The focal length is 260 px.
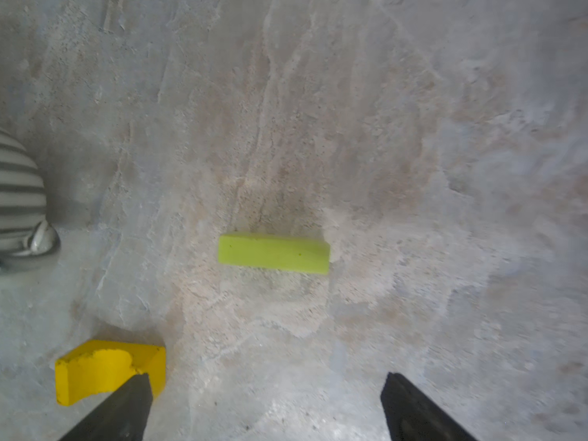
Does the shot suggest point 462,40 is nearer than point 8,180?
No

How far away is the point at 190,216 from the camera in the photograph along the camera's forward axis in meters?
0.169

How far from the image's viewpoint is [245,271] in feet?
0.559

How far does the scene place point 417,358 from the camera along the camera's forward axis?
17.1 centimetres

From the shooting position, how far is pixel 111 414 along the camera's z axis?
6.3 centimetres

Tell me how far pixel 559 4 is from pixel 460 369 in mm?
200

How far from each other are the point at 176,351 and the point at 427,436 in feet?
0.520

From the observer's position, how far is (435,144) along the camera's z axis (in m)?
0.169

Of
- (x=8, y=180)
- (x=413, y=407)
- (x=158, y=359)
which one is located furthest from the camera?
(x=158, y=359)

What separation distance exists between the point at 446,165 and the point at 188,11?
0.182 metres

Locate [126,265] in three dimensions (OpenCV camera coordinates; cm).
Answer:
(-11.7, 3.0, 17.0)

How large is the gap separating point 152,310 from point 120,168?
0.306 ft

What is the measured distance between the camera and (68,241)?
0.170m

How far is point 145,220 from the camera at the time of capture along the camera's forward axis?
16.9 centimetres

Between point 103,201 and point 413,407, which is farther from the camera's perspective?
point 103,201

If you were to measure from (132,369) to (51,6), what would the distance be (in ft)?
0.744

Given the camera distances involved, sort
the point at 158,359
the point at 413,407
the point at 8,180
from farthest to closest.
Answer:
the point at 158,359, the point at 8,180, the point at 413,407

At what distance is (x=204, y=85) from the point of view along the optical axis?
168 millimetres

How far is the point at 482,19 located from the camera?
16.8 cm

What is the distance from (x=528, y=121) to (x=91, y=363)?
299 mm

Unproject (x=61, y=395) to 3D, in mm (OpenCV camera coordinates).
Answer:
(-145, 102, 143)

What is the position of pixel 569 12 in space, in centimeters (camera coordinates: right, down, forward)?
(14.7, -10.4, 16.8)
